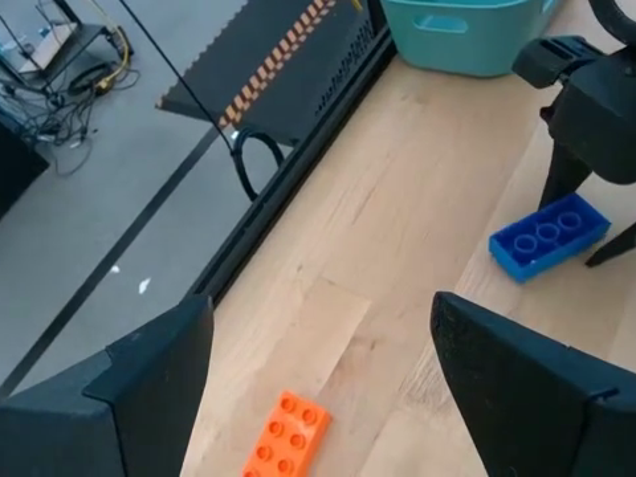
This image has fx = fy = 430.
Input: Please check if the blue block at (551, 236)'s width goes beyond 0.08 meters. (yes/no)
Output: no
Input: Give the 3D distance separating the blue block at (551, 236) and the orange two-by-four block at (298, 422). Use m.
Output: 0.203
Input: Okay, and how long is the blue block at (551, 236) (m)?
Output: 0.069
